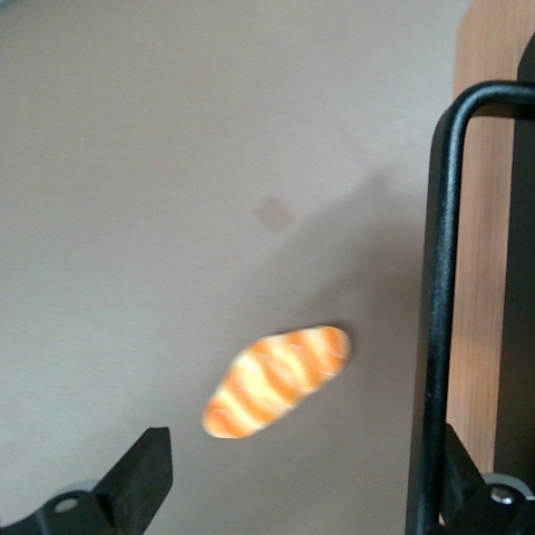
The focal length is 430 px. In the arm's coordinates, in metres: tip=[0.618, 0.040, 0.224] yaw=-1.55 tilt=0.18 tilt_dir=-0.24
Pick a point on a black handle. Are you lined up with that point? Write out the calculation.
Black handle: pixel (441, 302)
Going straight down, the gripper lands at: (301, 334)
Error right in the picture ~ 0.044 m
Error up in the picture ~ 0.043 m
Picture right, in the arm's axes = (cos(yaw), sin(yaw)) = (cos(-1.55), sin(-1.55)) = (0.021, -1.000)
Picture up, in the arm's axes = (-sin(yaw), cos(yaw)) = (1.000, 0.021)
Move = error right * picture right + error up * picture up = 0.044 * (0.021, -1.000) + 0.043 * (1.000, 0.021) = (0.044, -0.043) m
Target = tip + move = (0.618, 0.040) + (0.044, -0.043) = (0.662, -0.003) m
Length of the move = sqrt(0.044**2 + (-0.043)**2) = 0.062 m
Lined up (within 0.02 m)? 0.062 >= 0.02, so no
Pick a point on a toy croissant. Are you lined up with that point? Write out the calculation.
Toy croissant: pixel (275, 379)
Going straight down, the gripper lands at: (301, 334)
Error right in the picture ~ -0.023 m
Error up in the picture ~ -0.039 m
Picture right, in the arm's axes = (cos(yaw), sin(yaw)) = (cos(-1.55), sin(-1.55)) = (0.021, -1.000)
Picture up, in the arm's axes = (-sin(yaw), cos(yaw)) = (1.000, 0.021)
Move = error right * picture right + error up * picture up = -0.023 * (0.021, -1.000) + (-0.039) * (1.000, 0.021) = (-0.039, 0.022) m
Target = tip + move = (0.618, 0.040) + (-0.039, 0.022) = (0.579, 0.062) m
Length of the move = sqrt((-0.039)**2 + 0.022**2) = 0.045 m
Lined up (within 0.02 m)? 0.045 >= 0.02, so no
